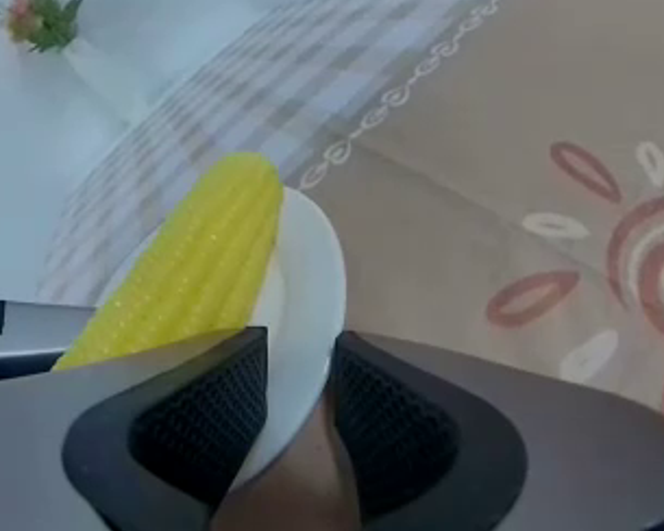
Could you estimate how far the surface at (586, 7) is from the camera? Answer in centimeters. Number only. 11
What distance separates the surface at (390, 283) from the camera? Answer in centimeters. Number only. 11
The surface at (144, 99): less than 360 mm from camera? No
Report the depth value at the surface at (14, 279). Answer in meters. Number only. 0.73
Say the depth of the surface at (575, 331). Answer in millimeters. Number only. 75
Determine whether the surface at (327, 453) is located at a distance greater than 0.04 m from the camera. Yes
